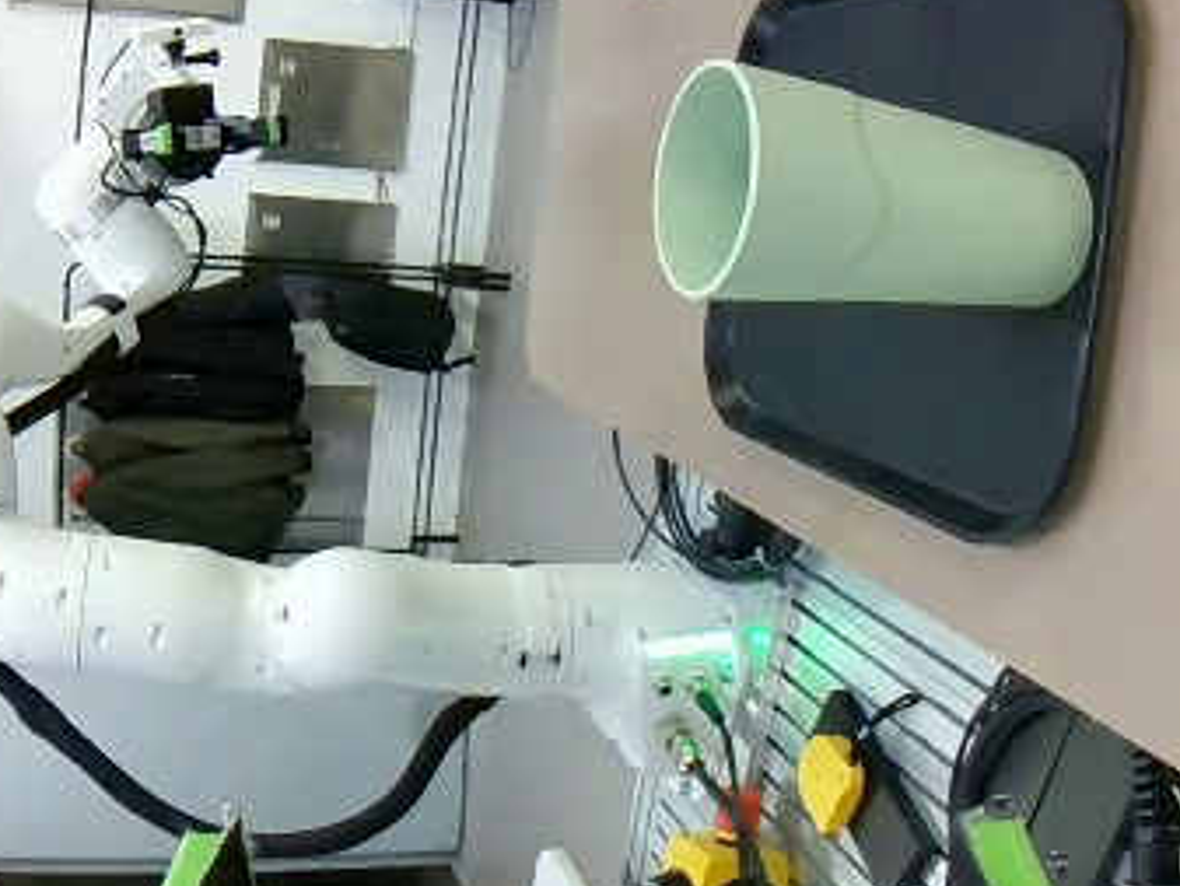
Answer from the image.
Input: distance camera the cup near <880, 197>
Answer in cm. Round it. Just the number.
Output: 43
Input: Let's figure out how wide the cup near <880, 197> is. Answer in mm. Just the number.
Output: 74
